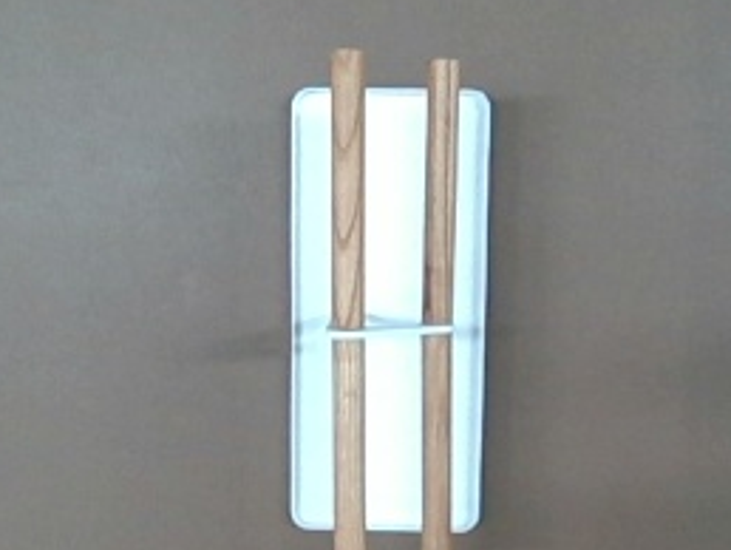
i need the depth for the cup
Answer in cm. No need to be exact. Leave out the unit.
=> Cup not visible
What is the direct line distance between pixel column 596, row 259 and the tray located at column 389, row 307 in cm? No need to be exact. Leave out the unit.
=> 13
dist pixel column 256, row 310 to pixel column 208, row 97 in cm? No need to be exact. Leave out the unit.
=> 12
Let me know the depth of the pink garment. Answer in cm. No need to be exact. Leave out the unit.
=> Pink garment not visible
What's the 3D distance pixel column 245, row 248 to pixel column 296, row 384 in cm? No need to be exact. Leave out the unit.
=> 8
